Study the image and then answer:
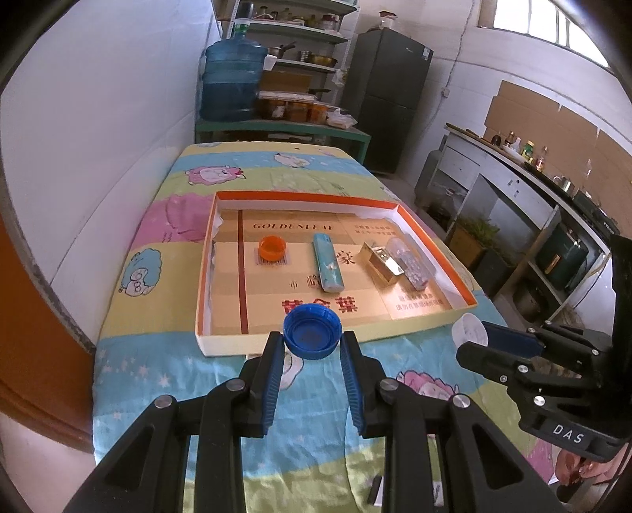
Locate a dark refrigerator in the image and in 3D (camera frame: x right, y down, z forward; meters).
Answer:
(388,99), at (0.662, -1.533, 1.637)

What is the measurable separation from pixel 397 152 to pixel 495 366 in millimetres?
2466

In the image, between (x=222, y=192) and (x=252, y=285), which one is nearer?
(x=252, y=285)

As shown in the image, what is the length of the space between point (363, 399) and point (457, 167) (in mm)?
1567

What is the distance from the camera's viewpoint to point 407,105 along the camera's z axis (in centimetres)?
170.8

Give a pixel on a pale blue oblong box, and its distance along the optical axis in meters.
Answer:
[328, 263], 0.265 meters

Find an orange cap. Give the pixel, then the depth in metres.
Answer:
(271, 248), 0.271 metres

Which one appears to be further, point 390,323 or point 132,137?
point 132,137

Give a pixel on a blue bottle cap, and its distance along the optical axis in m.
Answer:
[311,331], 0.127 m

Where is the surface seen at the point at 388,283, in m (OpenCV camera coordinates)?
(0.090, 0.011, 0.281)

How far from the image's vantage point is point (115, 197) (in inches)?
8.20

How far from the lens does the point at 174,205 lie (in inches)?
12.65

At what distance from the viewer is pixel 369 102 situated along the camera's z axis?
1640 mm

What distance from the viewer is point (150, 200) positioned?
1.108ft

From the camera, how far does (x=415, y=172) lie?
6.947ft

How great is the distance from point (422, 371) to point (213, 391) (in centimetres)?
20.0

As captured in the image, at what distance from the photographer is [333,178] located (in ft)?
1.650

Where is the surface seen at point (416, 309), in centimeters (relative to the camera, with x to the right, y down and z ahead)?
(11.9, 4.0, 26.2)

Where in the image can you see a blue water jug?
[233, 81]

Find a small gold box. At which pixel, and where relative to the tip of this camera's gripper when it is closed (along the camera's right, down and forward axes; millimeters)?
[382, 263], offset (83, -49, 153)

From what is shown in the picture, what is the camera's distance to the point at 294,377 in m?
0.182

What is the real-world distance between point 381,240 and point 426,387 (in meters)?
0.219

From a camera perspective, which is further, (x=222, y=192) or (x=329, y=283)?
(x=222, y=192)
